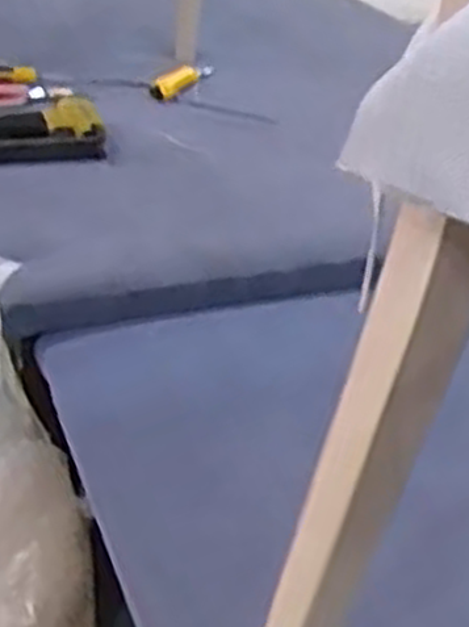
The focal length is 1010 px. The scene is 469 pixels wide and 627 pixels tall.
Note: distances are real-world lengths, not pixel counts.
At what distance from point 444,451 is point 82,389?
0.338 metres

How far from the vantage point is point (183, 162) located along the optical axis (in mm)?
1333

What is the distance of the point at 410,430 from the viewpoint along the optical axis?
554 mm

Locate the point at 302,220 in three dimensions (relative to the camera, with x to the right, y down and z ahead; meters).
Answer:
(0.091, -0.125, 1.344)

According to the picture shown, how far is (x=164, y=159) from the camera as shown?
130.8 centimetres

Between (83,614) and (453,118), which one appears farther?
(83,614)

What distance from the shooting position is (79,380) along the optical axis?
3.169 feet

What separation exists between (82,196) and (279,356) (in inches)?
17.53

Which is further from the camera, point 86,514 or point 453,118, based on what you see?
point 86,514

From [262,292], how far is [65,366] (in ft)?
0.743

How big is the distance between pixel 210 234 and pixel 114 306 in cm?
31.2

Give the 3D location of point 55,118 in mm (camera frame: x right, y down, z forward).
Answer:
(-235, -256, 1324)

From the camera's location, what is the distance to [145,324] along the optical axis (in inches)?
40.19

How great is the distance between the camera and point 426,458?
32.76 inches

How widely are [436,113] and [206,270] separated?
0.665 m

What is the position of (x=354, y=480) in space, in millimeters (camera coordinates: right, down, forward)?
(67, 93, 571)

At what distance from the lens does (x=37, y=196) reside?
126.7 centimetres

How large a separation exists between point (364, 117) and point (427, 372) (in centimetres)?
15.5

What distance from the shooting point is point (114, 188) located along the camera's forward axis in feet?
4.246

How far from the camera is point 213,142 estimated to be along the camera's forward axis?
136.2cm
